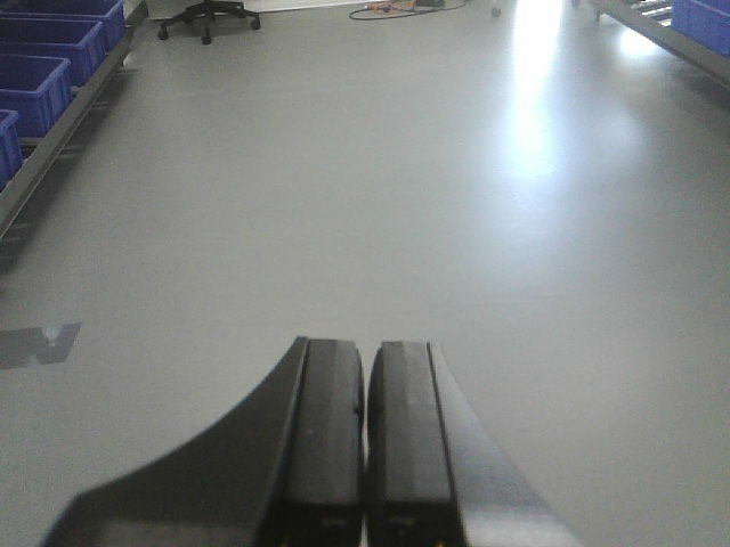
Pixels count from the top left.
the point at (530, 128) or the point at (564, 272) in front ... the point at (564, 272)
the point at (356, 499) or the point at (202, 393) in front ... the point at (356, 499)
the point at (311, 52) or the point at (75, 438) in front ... the point at (75, 438)
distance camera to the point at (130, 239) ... 1.8 meters
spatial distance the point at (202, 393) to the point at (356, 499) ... 1.3 meters
